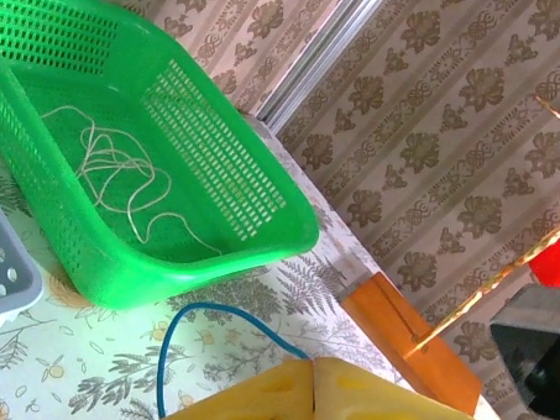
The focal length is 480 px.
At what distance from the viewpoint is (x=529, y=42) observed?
2.203ft

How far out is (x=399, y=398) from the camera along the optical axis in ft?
0.241

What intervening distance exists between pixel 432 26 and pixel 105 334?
659 mm

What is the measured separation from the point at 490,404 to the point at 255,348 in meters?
0.464

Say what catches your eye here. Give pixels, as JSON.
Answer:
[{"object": "blue cable", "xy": [168, 337]}]

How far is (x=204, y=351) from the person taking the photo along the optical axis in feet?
1.392

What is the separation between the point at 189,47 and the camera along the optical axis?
2.306 ft

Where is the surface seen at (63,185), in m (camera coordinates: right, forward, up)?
(-0.143, 0.326, 0.016)

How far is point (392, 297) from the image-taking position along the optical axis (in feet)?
2.195

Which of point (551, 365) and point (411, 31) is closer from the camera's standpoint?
point (551, 365)

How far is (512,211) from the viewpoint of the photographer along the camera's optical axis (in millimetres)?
696

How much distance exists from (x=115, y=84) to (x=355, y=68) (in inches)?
16.24

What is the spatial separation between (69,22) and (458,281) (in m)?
0.640

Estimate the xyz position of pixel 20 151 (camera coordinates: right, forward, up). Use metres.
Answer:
(-0.206, 0.392, 0.047)

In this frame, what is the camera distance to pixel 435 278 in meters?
0.768

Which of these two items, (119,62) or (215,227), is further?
(119,62)

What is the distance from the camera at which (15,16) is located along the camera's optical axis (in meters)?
0.496

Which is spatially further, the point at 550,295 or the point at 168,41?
the point at 168,41
